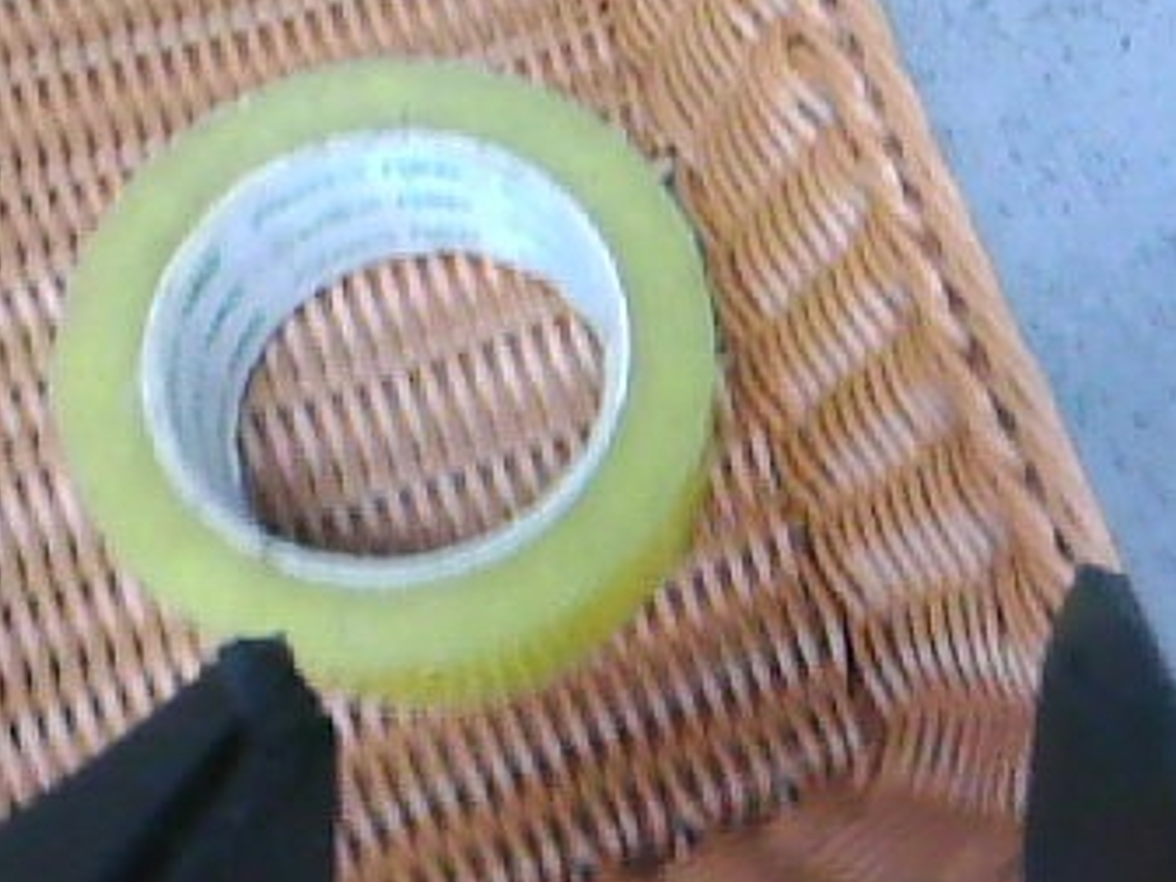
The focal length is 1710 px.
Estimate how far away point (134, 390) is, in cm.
28.6
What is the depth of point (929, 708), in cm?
30.6
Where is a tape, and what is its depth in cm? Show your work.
Pixel: (358, 166)
Edge pixels: (71, 286), (706, 459)
Span in pixels = √((706 − 71)² + (459 − 286)²) = 658 px
True span ≈ 11.2 cm
Depth = focal length × true span ÷ span in pixels = 1710 × 11.2 ÷ 658 = 29.1 cm
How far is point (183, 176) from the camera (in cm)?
29.8
